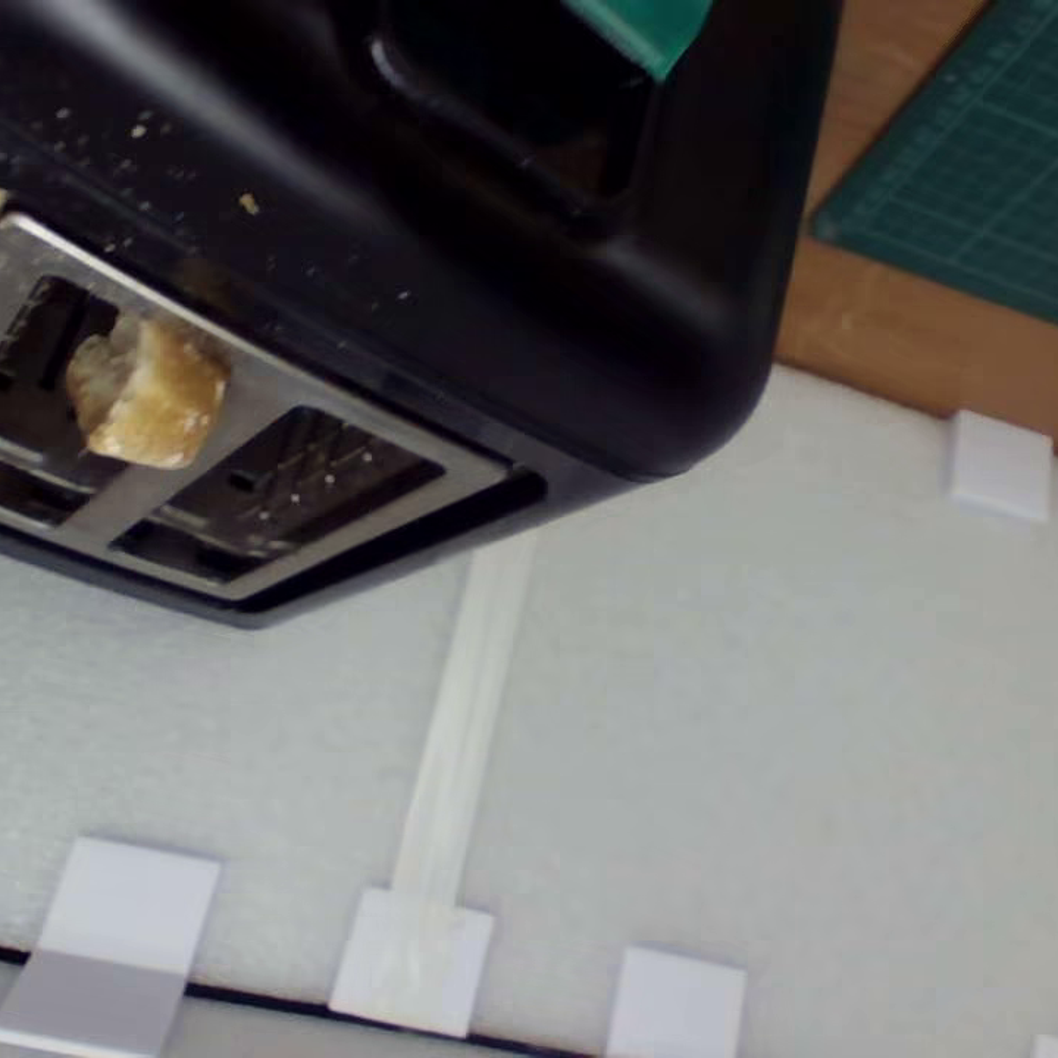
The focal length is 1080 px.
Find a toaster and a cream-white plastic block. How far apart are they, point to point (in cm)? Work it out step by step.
Toaster: at (447, 222), depth ≈ 25.1 cm
Cream-white plastic block: at (94, 997), depth ≈ 51.2 cm
Offset in the image plane ≈ 34.3 cm
Depth offset = 51.2 - 25.1 = 26.1 cm
Distance = √(offset in the image plane² + depth offset²) = √(34.3² + 26.1²) = 43.1 cm
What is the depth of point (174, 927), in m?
0.55
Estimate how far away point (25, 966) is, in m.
0.52
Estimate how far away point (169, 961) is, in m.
0.54
